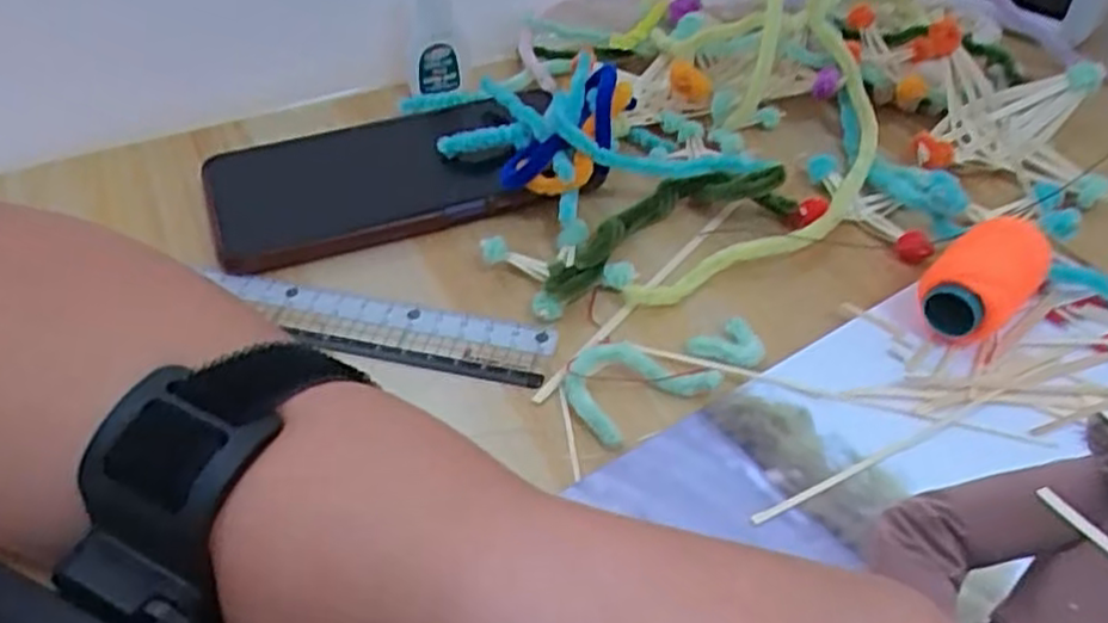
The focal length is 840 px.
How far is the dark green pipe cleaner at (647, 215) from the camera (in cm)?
34.0
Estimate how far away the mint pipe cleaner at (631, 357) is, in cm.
29.1
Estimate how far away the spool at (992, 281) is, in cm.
29.8
